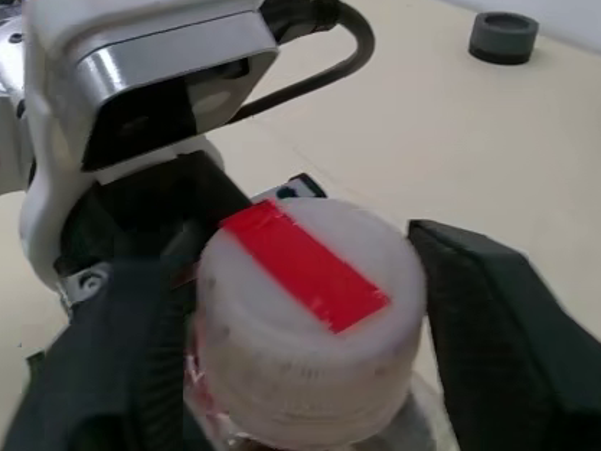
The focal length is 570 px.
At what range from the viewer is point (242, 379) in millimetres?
91

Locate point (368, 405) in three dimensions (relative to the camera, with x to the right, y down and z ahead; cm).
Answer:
(1.0, 2.8, 9.0)

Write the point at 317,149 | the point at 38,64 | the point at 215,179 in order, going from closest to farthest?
1. the point at 38,64
2. the point at 215,179
3. the point at 317,149

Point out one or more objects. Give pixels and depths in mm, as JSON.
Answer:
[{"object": "pink-and-white cap", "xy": [309, 298], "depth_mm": 90}]

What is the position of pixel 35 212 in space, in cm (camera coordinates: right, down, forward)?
(-7.5, -0.4, 15.4)

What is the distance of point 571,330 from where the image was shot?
0.234ft

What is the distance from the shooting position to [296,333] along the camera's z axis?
0.09 m

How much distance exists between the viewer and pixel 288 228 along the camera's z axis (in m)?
0.10

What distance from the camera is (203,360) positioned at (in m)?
0.10

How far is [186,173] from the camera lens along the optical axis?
158 mm

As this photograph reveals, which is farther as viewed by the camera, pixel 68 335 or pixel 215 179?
pixel 215 179

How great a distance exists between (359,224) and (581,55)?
0.62m

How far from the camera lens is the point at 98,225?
147 mm

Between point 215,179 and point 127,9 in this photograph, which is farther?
point 215,179

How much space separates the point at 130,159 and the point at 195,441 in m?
0.07

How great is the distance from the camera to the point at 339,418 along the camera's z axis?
3.54 inches
